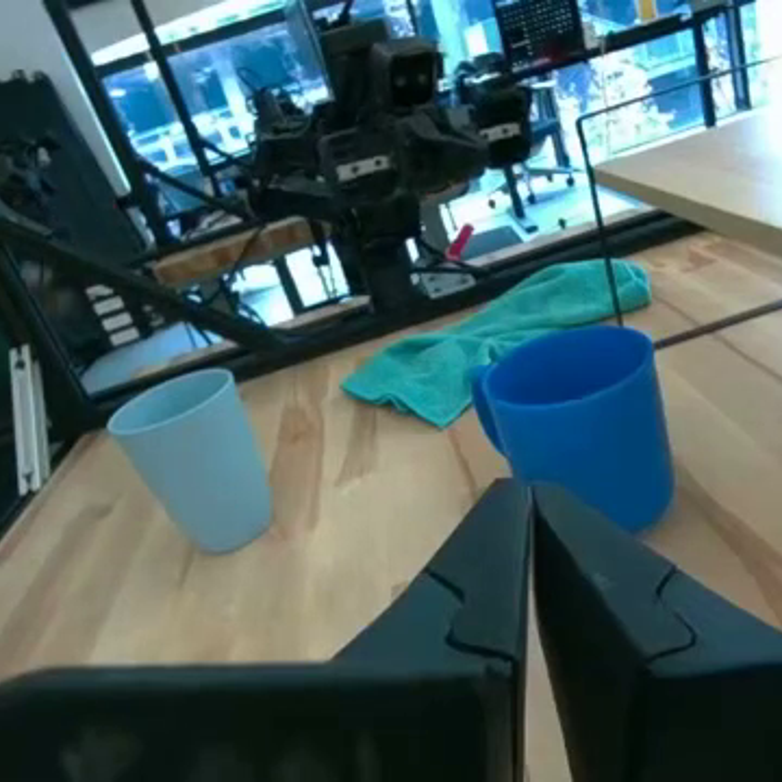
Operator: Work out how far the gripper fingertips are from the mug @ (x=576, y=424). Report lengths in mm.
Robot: 214
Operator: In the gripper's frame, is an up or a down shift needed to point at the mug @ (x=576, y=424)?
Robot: down
